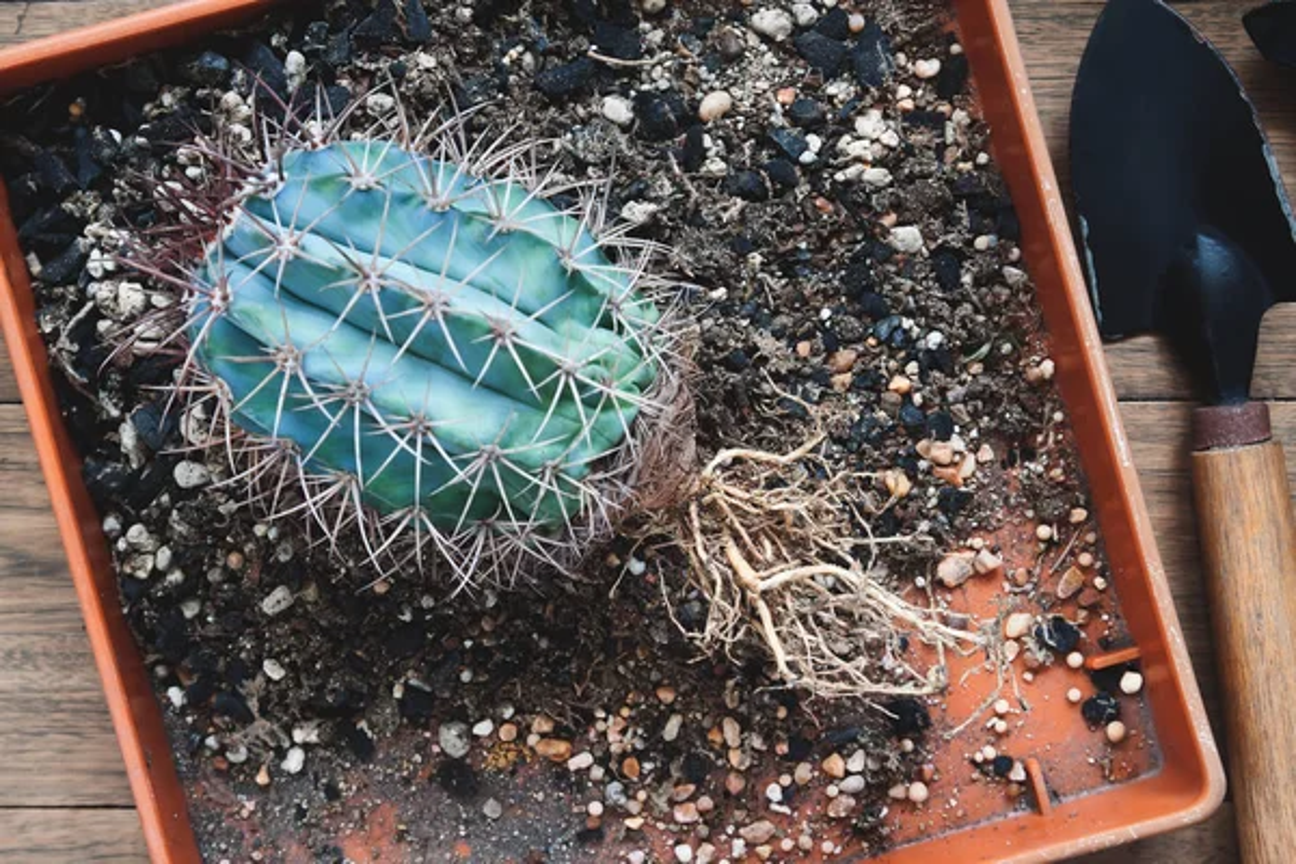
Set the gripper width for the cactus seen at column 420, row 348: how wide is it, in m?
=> ~0.092 m
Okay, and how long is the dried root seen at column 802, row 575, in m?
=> ~0.079 m
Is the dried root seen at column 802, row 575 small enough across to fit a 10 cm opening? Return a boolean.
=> true
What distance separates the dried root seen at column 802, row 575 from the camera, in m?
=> ~0.469 m
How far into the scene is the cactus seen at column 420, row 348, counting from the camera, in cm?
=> ~40.6 cm
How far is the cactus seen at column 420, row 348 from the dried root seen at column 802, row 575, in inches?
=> ~4.6 in
